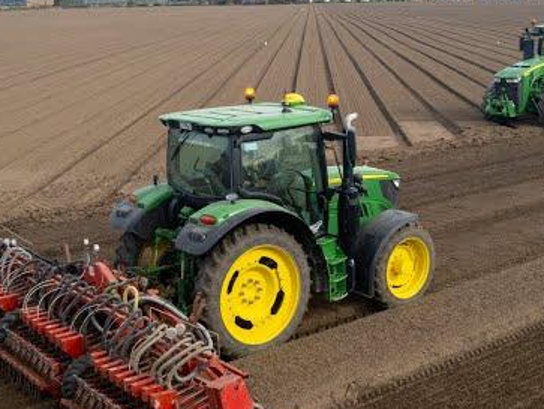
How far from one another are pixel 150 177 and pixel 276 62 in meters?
18.8

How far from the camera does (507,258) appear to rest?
27.9 feet

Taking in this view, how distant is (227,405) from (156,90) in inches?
774

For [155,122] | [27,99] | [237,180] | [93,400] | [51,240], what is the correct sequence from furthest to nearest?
[27,99] > [155,122] > [51,240] > [237,180] > [93,400]

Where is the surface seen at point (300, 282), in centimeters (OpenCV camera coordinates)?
(25, 67, 640)

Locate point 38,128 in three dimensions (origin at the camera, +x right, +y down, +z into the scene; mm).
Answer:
(-5475, -1789, 18145)

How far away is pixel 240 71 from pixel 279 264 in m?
22.5

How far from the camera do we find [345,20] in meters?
69.5

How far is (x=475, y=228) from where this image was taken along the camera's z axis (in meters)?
9.71

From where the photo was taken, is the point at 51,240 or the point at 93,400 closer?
the point at 93,400

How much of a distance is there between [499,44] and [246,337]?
36.5 meters

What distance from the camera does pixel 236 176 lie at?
20.7 feet

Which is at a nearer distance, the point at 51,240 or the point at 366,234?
the point at 366,234

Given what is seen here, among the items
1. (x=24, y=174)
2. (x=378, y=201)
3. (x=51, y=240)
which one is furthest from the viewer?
(x=24, y=174)

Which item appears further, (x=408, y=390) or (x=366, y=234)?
(x=366, y=234)

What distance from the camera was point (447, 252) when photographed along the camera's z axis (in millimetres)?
8830

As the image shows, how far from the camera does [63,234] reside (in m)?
10.1

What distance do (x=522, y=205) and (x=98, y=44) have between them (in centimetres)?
3678

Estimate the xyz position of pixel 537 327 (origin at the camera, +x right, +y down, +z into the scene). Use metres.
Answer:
(2.44, 1.13, 6.63)

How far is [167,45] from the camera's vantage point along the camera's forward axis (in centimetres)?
4153

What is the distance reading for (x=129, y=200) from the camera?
7267 mm

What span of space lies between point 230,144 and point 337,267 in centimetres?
162

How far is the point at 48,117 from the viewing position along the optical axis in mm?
19573
